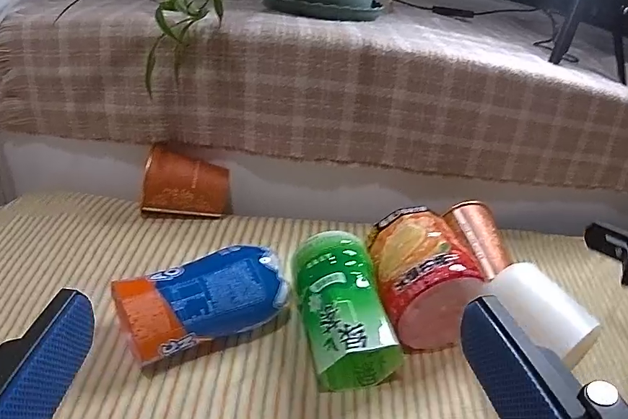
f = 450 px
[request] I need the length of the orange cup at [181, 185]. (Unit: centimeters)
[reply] 8.5 cm
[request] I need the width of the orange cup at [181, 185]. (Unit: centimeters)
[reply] 5.9 cm
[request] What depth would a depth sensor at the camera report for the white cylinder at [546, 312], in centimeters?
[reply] 27.5 cm
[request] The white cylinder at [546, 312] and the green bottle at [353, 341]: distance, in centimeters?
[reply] 15.3 cm
